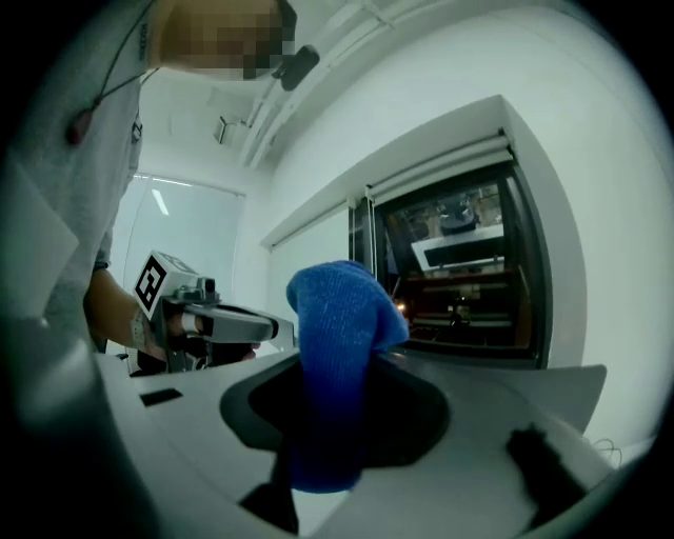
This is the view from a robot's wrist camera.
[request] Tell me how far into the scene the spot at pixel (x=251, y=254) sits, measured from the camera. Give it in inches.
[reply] About 61.9 in.
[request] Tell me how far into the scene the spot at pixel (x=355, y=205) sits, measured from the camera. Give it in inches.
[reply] About 35.6 in.
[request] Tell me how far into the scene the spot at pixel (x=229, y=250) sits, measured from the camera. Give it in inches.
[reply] About 56.6 in.
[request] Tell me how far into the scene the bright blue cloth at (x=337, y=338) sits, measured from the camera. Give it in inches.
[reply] About 2.9 in.
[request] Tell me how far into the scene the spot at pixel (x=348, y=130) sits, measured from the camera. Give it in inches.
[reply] About 28.9 in.
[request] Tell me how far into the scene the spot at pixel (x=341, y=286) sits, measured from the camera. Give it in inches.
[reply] About 3.2 in.
